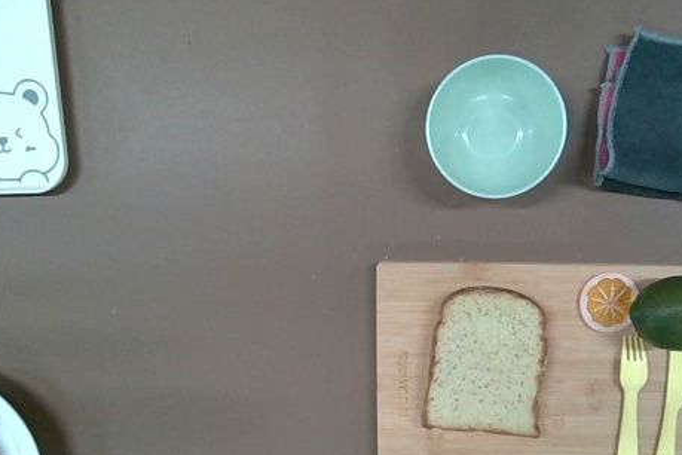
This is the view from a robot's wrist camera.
If the robot picked up the green bowl at pixel (497, 119), it would carry it to the orange slice by moving it to the right in the frame.
The vertical direction in the picture that takes the green bowl at pixel (497, 119) to the orange slice is down.
